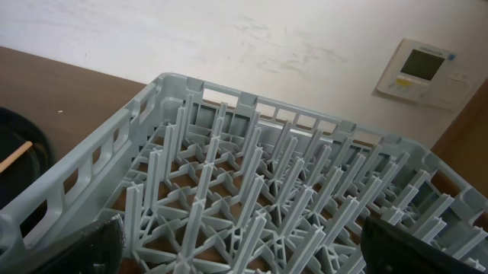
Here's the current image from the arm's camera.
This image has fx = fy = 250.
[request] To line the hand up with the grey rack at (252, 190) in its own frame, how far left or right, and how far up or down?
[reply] Right: 10 mm, down: 88 mm
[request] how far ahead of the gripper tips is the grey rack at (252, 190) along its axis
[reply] Around 140 mm
